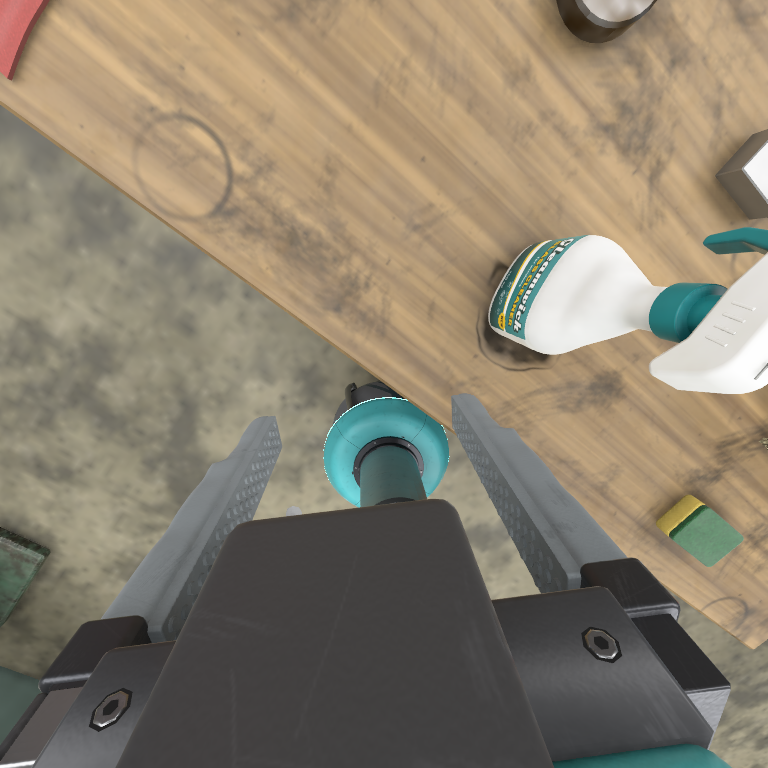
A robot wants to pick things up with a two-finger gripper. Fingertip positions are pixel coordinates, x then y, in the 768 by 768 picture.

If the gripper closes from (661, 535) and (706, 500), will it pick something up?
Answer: Yes

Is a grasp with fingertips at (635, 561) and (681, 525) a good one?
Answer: No

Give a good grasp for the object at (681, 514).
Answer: [[670, 546], [716, 506]]

